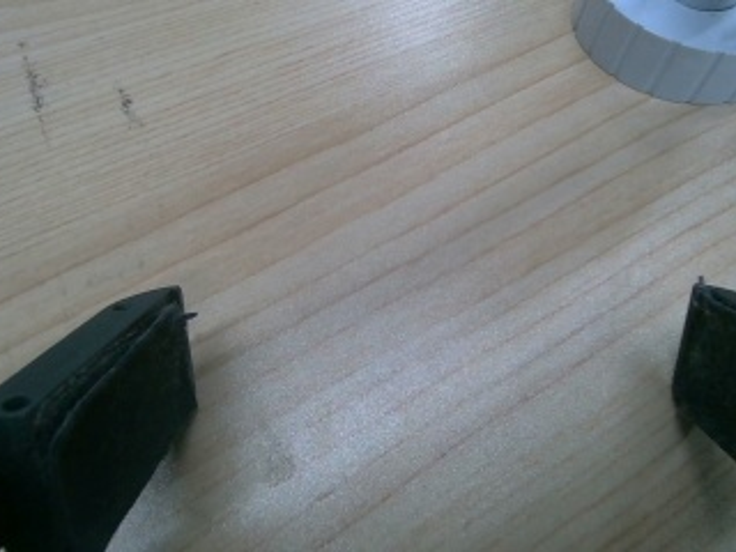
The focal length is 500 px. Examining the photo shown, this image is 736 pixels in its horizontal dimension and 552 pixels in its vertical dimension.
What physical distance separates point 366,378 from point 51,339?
6.5 cm

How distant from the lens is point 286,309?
0.339 feet

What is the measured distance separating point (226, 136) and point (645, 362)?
10.7 cm

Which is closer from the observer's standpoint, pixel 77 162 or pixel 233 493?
pixel 233 493

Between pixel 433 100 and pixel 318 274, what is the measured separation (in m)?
0.057

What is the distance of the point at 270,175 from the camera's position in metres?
0.119

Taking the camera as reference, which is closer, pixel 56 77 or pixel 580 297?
pixel 580 297

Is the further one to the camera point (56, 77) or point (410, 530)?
point (56, 77)

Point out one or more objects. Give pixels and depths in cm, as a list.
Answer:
- table [353,173]: 11.9 cm

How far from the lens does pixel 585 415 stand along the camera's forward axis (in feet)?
0.303

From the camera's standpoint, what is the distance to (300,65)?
0.444ft

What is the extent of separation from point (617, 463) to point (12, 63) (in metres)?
0.178

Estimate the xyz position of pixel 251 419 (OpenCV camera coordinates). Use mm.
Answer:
(-22, 27, 94)

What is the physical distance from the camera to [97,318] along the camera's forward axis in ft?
0.239

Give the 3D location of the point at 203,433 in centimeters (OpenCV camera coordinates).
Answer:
(-3.0, 2.9, 9.3)

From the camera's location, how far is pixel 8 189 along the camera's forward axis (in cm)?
11.9

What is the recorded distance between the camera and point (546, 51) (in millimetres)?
136

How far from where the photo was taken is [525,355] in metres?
0.098
